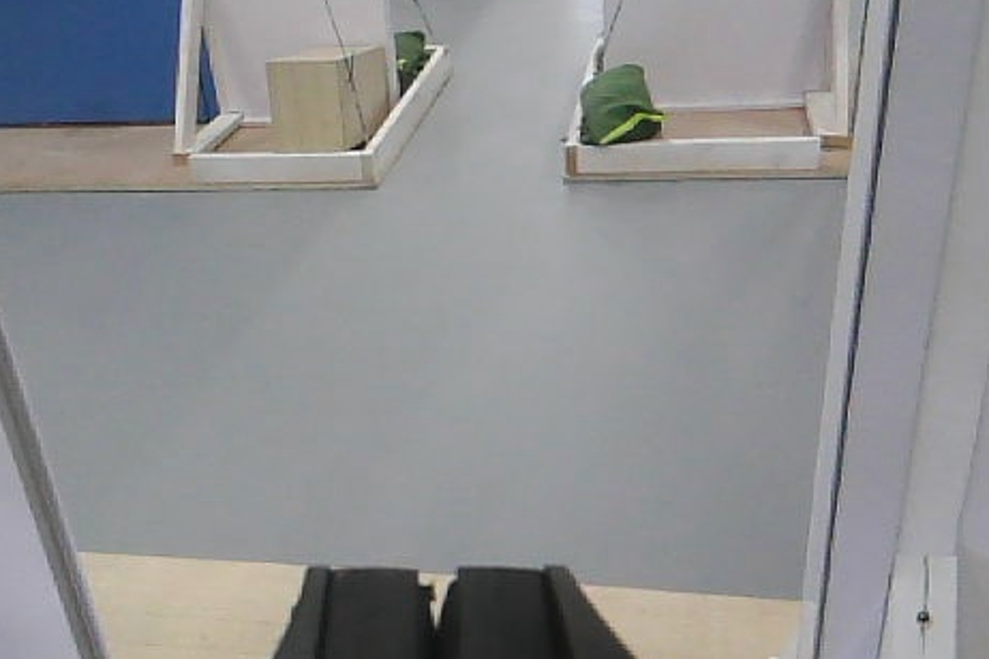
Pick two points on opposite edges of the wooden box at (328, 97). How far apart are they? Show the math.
Physical size ≈ 26.7 cm
Edges: (328, 48), (328, 150)
Apparent size = 150 - 48 = 102 px
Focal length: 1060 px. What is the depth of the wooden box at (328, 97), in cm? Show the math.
Distance = focal length * physical size / apparent size = 1060 * 26.7 / 102 = 277.5 cm
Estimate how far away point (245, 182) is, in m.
2.91
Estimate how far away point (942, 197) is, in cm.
47.8
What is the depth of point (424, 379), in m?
1.91
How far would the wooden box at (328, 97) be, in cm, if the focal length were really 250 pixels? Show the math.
Distance = focal length * physical size / apparent size = 250 * 26.7 / 102 = 65.4 cm
